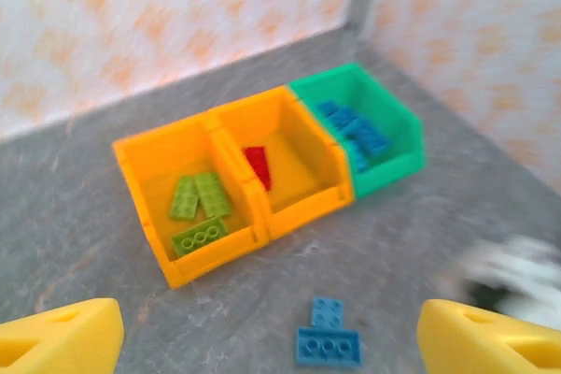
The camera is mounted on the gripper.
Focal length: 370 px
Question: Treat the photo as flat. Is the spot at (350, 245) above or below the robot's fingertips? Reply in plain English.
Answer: In the photo, the spot at (350, 245) is above the robot's fingertips.

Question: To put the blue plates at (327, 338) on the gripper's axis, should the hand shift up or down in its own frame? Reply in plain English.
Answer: For pointing at the blue plates at (327, 338), the required vertical shift in the gripper's own frame is down.

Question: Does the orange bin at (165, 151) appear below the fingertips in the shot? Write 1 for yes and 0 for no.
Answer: 0.

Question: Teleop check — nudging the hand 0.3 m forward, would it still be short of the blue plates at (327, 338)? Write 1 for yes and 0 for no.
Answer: 0

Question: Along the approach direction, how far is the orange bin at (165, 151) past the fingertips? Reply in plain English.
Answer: The along-axis distance from the fingertips to the orange bin at (165, 151) works out to 0.368 m.

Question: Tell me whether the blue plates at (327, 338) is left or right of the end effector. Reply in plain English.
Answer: With respect to the fingers, the blue plates at (327, 338) is located on the right.

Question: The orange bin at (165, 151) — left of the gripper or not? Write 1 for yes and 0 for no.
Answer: 1

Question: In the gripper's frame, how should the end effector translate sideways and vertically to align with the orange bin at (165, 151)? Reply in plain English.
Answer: In the gripper's own frame, pointing the fingers straight at the orange bin at (165, 151) calls for a shift of 0.133 m left and 0.100 m down.

